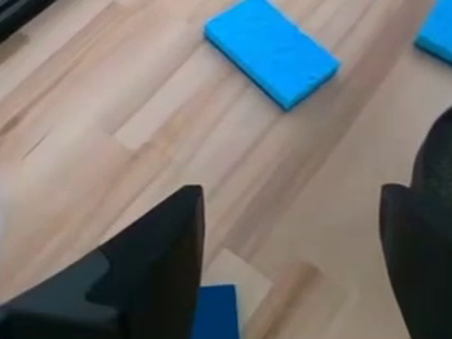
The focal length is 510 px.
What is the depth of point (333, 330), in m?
0.329
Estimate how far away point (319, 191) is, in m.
0.378
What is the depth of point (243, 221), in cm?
36.1
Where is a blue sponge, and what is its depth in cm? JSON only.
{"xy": [274, 53], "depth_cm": 42.1}
